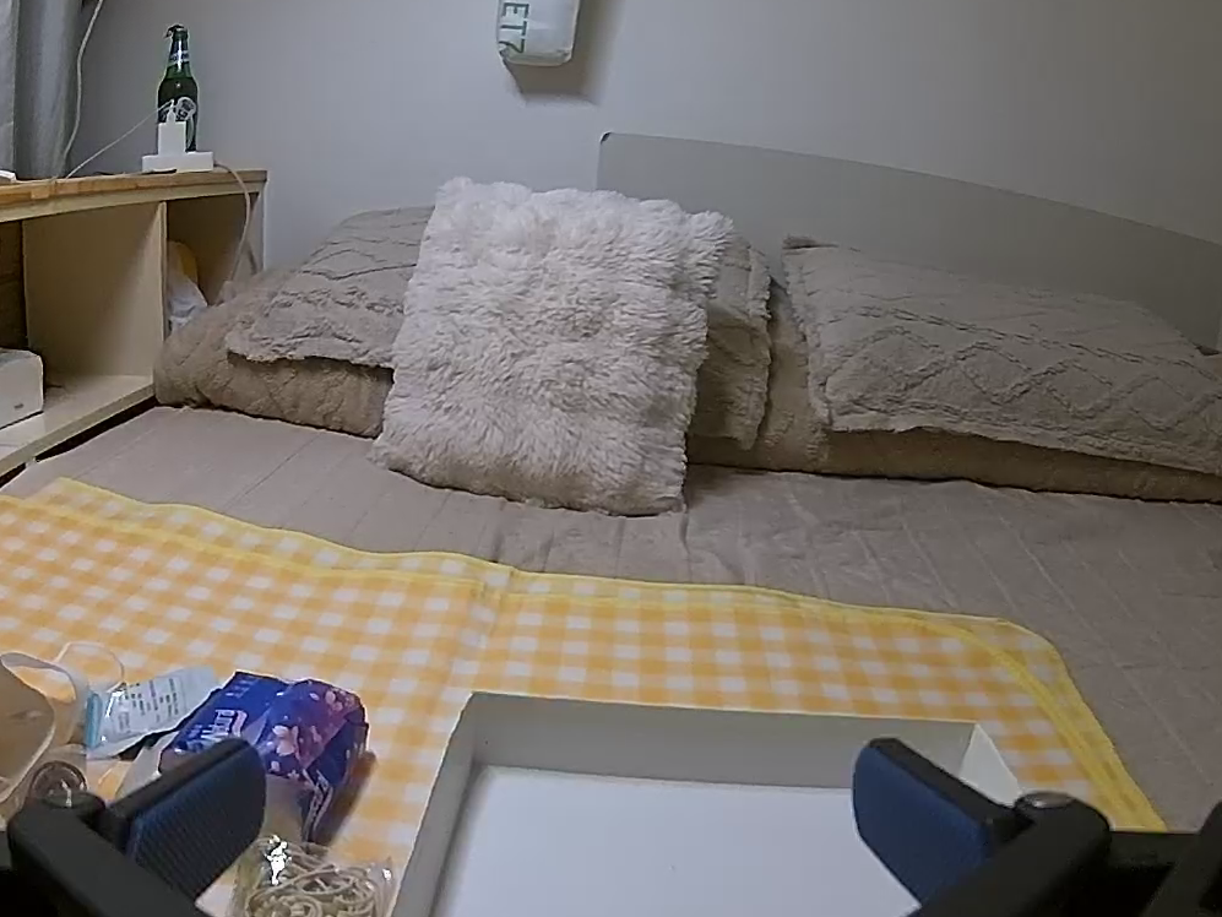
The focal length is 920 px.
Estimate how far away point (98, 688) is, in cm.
55.6
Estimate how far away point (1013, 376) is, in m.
1.075
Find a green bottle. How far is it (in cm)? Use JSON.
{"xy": [175, 92], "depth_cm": 130.9}
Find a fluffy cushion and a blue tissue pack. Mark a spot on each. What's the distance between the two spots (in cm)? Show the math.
Fluffy cushion: at (549, 346), depth ≈ 96.8 cm
Blue tissue pack: at (304, 728), depth ≈ 47.2 cm
Difference in the image plane ≈ 32.3 cm
Depth difference = 96.8 − 47.2 = 49.6 cm
Distance = √(difference in the image plane² + depth difference²) = √(32.3² + 49.6²) = 59.2 cm
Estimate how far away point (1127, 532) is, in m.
0.957
